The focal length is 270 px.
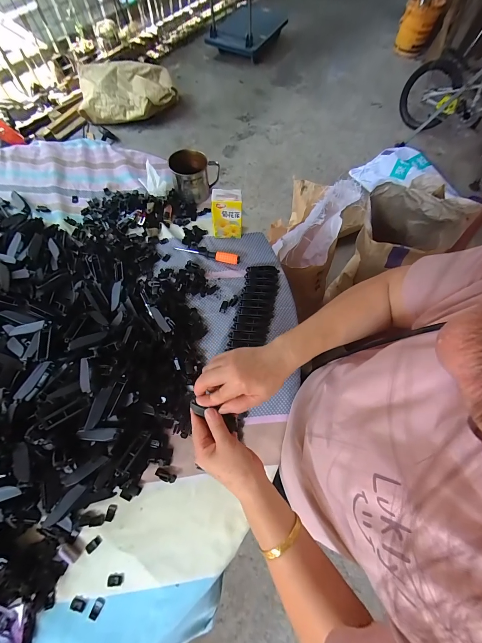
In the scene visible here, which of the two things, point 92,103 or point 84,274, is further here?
point 92,103

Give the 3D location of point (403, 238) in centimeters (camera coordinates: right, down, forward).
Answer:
(72.4, -37.0, 121.6)

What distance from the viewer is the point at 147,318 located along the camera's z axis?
0.540 metres

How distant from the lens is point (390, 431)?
0.236 metres

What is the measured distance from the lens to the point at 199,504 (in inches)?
17.93

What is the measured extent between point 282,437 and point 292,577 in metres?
0.220

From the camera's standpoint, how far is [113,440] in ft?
1.400

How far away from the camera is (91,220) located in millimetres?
673

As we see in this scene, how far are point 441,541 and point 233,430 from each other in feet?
0.820

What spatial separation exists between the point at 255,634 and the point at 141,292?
4.347 feet

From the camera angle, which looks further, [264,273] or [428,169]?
[428,169]

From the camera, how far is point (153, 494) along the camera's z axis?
455mm

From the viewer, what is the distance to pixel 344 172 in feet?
6.961

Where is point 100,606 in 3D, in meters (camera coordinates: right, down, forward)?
(-0.205, 0.417, 0.399)

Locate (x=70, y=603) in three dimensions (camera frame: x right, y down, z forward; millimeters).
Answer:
(-249, 412, 399)

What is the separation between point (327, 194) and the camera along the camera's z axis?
3.267 feet

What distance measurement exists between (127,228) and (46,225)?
198mm

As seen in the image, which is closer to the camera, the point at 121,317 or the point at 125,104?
the point at 121,317

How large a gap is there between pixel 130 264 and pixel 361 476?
1.923 feet

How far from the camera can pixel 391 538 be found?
0.646 feet

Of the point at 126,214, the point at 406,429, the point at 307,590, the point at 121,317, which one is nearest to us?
the point at 406,429

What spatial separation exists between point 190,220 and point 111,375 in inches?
17.01

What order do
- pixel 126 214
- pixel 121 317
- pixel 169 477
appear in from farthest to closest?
pixel 126 214, pixel 121 317, pixel 169 477
